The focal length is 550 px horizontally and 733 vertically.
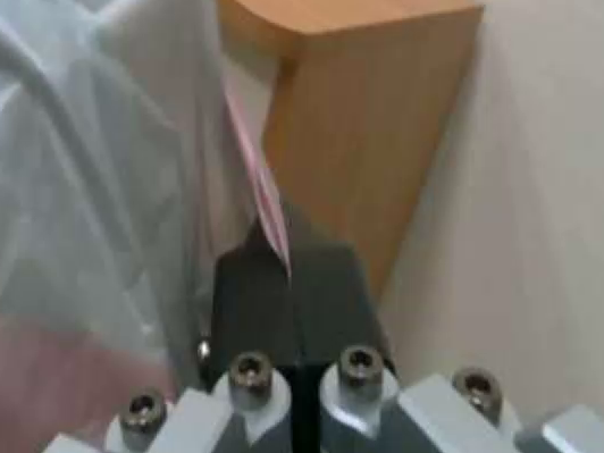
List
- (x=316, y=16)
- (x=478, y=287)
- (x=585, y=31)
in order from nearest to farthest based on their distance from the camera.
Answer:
(x=316, y=16)
(x=585, y=31)
(x=478, y=287)

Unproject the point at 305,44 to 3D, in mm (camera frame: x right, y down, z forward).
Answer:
(2, -76, 306)

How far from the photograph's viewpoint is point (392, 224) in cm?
61.9

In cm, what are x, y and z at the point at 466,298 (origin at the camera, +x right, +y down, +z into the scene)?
(18.3, 5.9, 65.4)

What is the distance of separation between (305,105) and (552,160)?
33.9 centimetres

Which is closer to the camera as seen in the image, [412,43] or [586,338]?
[412,43]

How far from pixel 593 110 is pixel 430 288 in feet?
0.739

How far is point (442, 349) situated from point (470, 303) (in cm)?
6.0

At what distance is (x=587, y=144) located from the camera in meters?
0.553

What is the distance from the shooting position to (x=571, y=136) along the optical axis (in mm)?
558

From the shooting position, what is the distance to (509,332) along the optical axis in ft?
2.085

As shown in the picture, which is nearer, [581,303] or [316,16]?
[316,16]

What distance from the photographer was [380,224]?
1.910 feet

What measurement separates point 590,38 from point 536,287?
0.195 meters

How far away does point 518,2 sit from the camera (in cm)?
55.7

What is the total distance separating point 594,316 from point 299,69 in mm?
418

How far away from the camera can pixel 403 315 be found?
0.705m

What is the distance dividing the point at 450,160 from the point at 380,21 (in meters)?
0.280

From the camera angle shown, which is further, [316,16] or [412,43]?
[412,43]

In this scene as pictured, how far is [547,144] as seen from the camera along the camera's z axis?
57.1 centimetres

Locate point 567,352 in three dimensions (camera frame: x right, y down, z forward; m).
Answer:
(0.269, 0.096, 0.606)

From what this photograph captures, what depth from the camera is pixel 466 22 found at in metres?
0.537

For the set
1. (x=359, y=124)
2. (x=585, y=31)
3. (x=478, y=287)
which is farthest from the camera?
(x=478, y=287)
